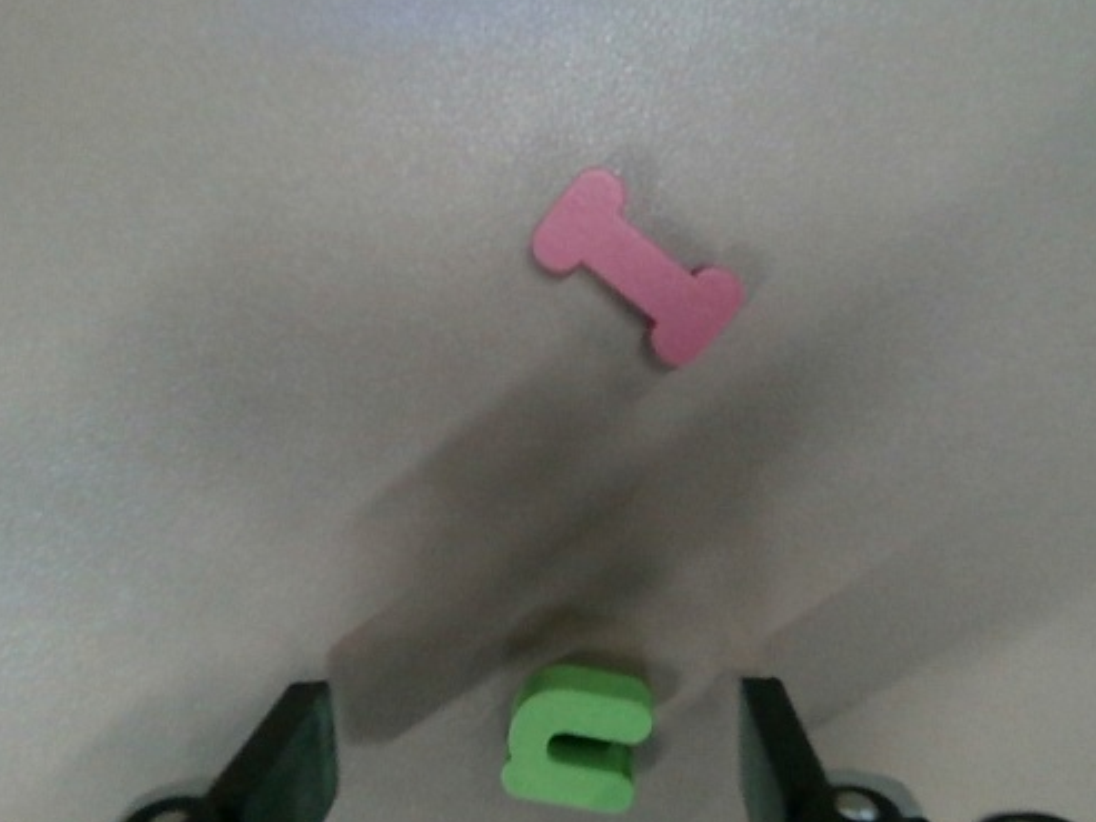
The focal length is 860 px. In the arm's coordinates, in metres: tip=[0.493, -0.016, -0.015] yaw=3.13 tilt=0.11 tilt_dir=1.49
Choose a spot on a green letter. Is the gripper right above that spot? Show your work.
Green letter: pixel (579, 740)
Where the gripper would land: (537, 707)
Gap right in the image ≈ 0.008 m
Gap up in the image ≈ -0.003 m
Image right, in the arm's axes = (cos(yaw), sin(yaw)) = (cos(3.13), sin(3.13)) = (-1.000, 0.012)
Image up, in the arm's axes = (-sin(yaw), cos(yaw)) = (-0.012, -1.000)
Move = gap right * image right + gap up * image up = 0.008 * (-1.000, 0.012) + (-0.003) * (-0.012, -1.000) = (-0.008, 0.003) m
New position = tip + move = (0.493, -0.016) + (-0.008, 0.003) = (0.485, -0.013) m
Distance to move = sqrt((-0.008)^2 + 0.003^2) = 0.009 m
Lined up (within 0.02 m)? 0.009 < 0.02, so yes
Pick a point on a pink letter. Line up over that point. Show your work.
Pink letter: pixel (634, 267)
Where the gripper would land: (537, 707)
Gap right in the image ≈ 0.018 m
Gap up in the image ≈ 0.084 m
Image right, in the arm's axes = (cos(yaw), sin(yaw)) = (cos(3.13), sin(3.13)) = (-1.000, 0.012)
Image up, in the arm's axes = (-sin(yaw), cos(yaw)) = (-0.012, -1.000)
Move = gap right * image right + gap up * image up = 0.018 * (-1.000, 0.012) + 0.084 * (-0.012, -1.000) = (-0.019, -0.084) m
New position = tip + move = (0.493, -0.016) + (-0.019, -0.084) = (0.474, -0.100) m
Distance to move = sqrt((-0.019)^2 + (-0.084)^2) = 0.086 m
Lined up already (within 0.02 m)? 0.086 >= 0.02, so no
